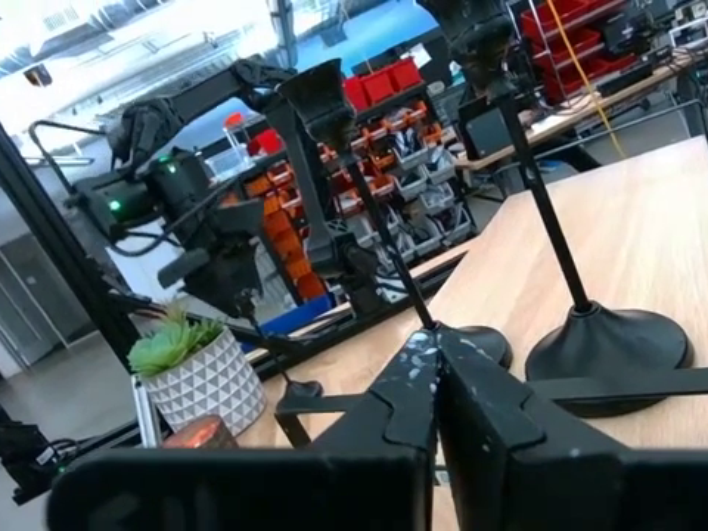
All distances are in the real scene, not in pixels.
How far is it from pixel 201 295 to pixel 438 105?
2.275 meters

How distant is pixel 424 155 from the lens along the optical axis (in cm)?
243.3

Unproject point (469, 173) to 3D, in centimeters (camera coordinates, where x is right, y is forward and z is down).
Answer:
(60.9, 246.8, -48.2)

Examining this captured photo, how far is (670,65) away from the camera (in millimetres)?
2503

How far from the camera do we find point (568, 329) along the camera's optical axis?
211mm

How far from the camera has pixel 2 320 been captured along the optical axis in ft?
15.925

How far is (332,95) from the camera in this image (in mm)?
215

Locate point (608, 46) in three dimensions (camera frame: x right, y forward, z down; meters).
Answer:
(1.888, 3.407, -1.626)

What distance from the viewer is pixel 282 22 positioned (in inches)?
177.47

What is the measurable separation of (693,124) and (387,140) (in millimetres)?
1990

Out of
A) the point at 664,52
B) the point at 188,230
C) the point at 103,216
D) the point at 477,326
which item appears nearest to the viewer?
the point at 477,326

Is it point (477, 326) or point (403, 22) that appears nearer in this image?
point (477, 326)

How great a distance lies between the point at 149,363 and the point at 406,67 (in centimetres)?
219.1

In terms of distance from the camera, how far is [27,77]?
4.077 m

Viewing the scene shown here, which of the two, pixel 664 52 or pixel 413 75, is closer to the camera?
pixel 413 75

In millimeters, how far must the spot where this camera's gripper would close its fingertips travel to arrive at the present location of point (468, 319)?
215

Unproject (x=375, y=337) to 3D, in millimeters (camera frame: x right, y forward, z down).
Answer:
(35, 749, 113)

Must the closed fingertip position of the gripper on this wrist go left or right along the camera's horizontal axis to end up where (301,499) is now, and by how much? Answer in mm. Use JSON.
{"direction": "left", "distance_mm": 22}

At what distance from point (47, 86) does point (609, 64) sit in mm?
4540

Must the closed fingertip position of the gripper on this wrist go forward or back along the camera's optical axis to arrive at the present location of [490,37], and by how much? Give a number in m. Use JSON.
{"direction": "forward", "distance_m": 0.058}

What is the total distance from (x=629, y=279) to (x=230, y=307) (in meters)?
0.470

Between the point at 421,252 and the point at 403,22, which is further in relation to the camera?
the point at 403,22

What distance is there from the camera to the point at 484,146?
2381 millimetres

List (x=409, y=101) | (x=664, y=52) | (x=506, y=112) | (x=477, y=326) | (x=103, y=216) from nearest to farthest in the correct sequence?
(x=506, y=112) → (x=477, y=326) → (x=103, y=216) → (x=409, y=101) → (x=664, y=52)

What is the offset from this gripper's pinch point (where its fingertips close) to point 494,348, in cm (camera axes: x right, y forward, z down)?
(5.9, 14.4, 2.5)

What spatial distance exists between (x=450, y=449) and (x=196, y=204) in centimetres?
55.3

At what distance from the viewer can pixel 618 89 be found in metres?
2.526
